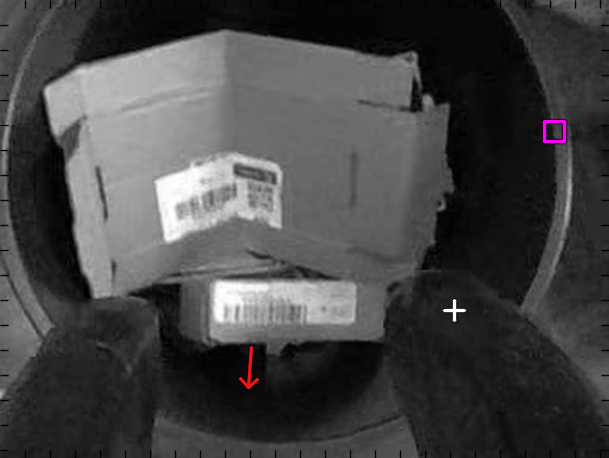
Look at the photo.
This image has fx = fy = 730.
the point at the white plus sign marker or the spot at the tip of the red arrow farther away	spot at the tip of the red arrow
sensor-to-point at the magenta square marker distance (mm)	380
